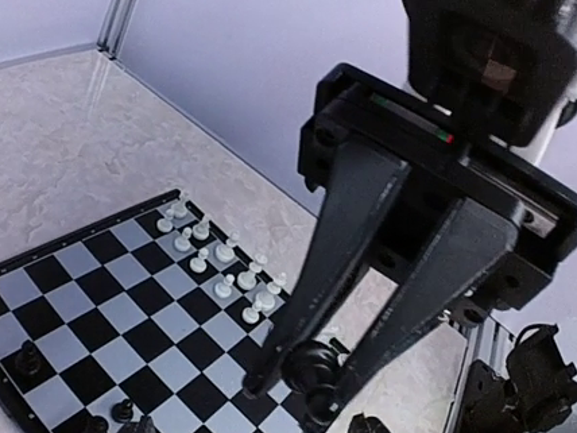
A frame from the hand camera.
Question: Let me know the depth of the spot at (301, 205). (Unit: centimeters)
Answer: Roughly 68.8 centimeters.

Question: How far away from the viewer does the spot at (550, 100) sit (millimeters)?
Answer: Roughly 83 millimeters.

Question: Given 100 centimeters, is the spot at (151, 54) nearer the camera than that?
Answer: Yes.

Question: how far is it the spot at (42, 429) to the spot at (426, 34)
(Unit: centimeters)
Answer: Roughly 31.6 centimeters.

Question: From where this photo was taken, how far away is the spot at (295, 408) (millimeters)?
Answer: Roughly 381 millimeters.

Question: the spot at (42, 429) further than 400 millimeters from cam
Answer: No.

